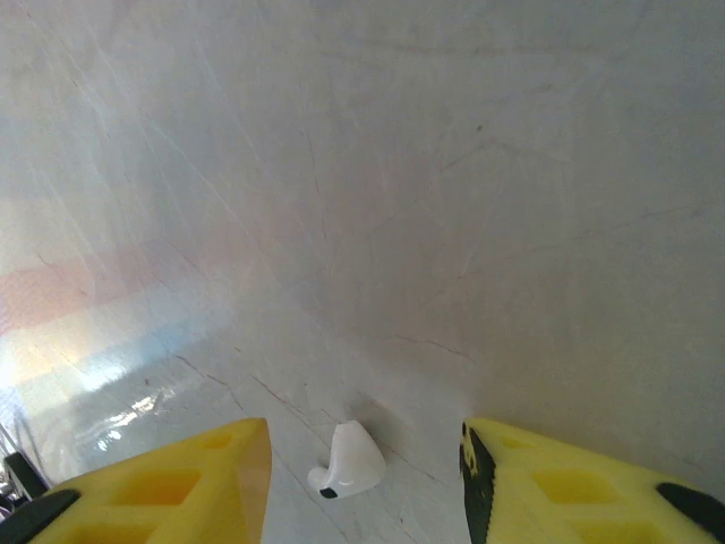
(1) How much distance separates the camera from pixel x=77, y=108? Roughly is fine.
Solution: 6 inches
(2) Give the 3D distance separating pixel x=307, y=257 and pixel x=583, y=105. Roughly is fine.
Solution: 3 inches
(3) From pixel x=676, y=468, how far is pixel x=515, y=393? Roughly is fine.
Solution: 1 inch
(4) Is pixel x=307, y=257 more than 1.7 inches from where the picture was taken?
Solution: yes
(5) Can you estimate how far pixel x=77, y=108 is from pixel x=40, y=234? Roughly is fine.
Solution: 3 inches
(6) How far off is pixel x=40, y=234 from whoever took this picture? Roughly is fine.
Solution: 8 inches
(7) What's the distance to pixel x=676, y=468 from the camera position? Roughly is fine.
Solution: 3 inches
